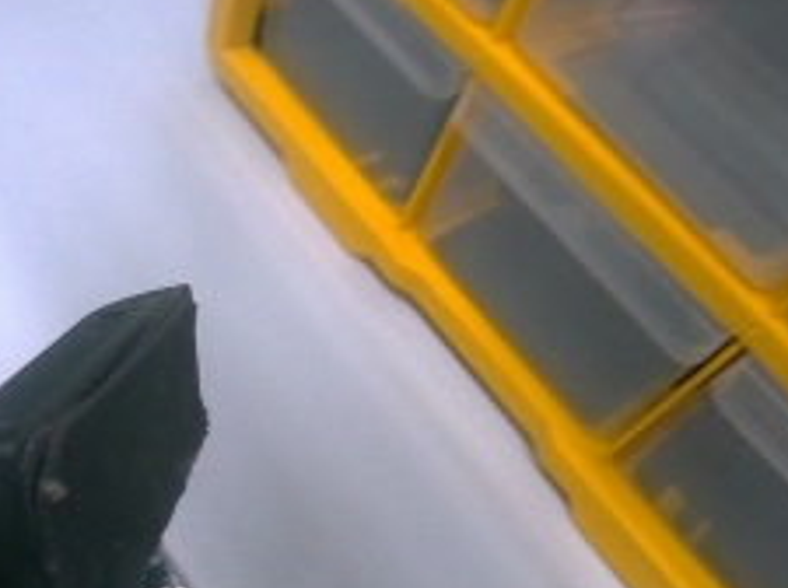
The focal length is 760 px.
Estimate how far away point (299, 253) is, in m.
0.323
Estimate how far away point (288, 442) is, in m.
0.271
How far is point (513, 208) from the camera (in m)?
0.269
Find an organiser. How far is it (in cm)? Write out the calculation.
Location: (607, 327)
Edge pixels: (453, 172), (664, 387)
Size in the image = sqrt((664 - 453)^2 + (387 - 172)^2) = 301 px
Physical size ≈ 10.7 cm
Distance from the camera = focal length * physical size / size in the image = 760 * 10.7 / 301 = 27.0 cm
